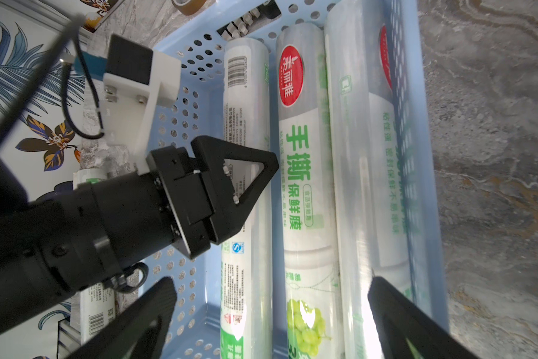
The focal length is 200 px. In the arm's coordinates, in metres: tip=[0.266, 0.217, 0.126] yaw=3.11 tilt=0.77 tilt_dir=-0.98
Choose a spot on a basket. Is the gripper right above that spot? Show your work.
Basket: at (196, 43)
Going straight down, the gripper lands at: (323, 257)
Gap right in the picture ≈ -0.127 m
Gap up in the picture ≈ 0.200 m
Picture right, in the arm's axes = (cos(yaw), sin(yaw)) = (cos(3.11), sin(3.11)) = (-1.000, 0.032)
Picture up, in the arm's axes = (-sin(yaw), cos(yaw)) = (-0.032, -1.000)
Move = gap right × picture right + gap up × picture up = -0.127 × (-1.000, 0.032) + 0.200 × (-0.032, -1.000) = (0.121, -0.204) m
New position = tip + move = (0.266, 0.217) + (0.121, -0.204) = (0.387, 0.013) m
Distance to move = √(0.121² + (-0.204)²) = 0.237 m
Lined up (within 0.02 m)? 0.237 ≥ 0.02, so no
